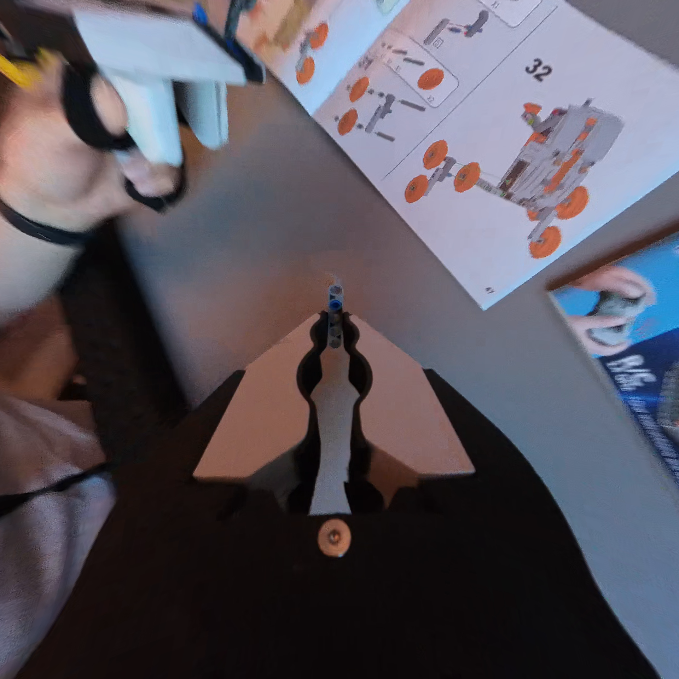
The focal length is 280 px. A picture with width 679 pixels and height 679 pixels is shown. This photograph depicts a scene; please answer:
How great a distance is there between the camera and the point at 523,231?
14.9 centimetres

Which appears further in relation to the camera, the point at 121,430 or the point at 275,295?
the point at 121,430

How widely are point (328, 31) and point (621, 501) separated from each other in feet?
1.032

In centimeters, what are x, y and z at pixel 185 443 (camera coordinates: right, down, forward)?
(-3.9, 2.6, 7.1)

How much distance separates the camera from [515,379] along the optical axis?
0.487ft

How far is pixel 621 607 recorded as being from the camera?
0.128 m

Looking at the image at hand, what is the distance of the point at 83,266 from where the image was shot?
28.8 centimetres

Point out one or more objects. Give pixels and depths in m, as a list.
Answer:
- blue pin [336, 305]: 0.143 m
- grey table [257, 227]: 0.223 m

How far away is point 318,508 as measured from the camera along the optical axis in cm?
18.9

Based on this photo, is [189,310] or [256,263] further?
[189,310]

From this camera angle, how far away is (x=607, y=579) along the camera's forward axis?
130 millimetres

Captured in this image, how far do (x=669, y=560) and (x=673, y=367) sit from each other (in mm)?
83

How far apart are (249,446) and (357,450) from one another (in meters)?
0.027

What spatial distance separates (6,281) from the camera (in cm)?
26.9

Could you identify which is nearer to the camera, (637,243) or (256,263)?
(637,243)

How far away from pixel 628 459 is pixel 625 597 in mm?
61

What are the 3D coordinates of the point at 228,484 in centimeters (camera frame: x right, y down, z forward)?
(-2.5, 3.2, 6.3)

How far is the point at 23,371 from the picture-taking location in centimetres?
48.0
